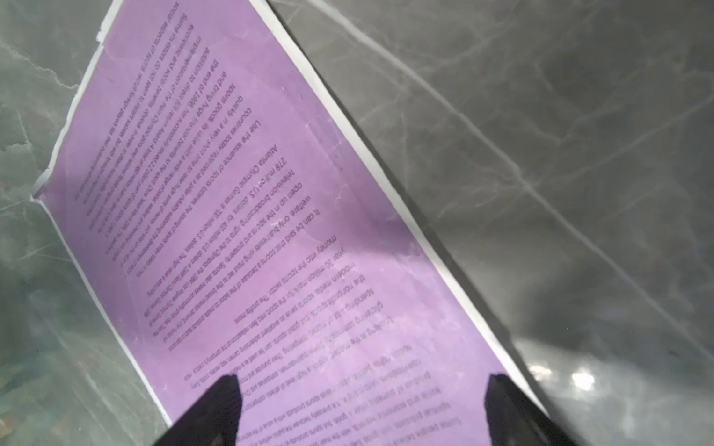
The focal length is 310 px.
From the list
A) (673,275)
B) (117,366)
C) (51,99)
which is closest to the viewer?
(673,275)

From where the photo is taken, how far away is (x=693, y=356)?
96 millimetres

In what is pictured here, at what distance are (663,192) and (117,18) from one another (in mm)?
245

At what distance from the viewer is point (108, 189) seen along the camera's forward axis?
19.1cm

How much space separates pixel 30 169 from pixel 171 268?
0.485 ft

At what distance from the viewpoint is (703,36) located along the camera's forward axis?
0.266 feet

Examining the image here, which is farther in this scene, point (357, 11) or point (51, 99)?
point (51, 99)

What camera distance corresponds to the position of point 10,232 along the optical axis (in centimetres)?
25.1

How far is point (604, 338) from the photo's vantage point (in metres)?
0.104

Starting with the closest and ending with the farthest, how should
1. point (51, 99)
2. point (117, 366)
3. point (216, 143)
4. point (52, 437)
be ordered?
point (216, 143) < point (51, 99) < point (117, 366) < point (52, 437)

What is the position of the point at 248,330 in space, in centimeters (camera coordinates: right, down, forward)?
(-5.7, 5.3, 16.6)

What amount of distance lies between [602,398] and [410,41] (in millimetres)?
131

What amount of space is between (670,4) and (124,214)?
25.5 centimetres

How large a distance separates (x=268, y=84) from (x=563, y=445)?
5.72 inches

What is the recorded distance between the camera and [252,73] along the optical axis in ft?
0.445

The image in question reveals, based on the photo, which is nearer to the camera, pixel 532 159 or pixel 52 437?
pixel 532 159

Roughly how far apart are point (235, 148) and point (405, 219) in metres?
0.087

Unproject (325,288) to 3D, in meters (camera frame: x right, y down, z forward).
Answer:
(-0.014, 0.027, 0.142)

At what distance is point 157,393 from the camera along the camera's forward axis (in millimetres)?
211

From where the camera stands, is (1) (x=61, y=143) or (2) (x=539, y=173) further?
(1) (x=61, y=143)

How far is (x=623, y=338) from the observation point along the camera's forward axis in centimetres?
10.2

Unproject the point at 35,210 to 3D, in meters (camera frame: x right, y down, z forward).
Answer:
(-0.238, -0.009, 0.229)

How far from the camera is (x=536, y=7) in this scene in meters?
0.093
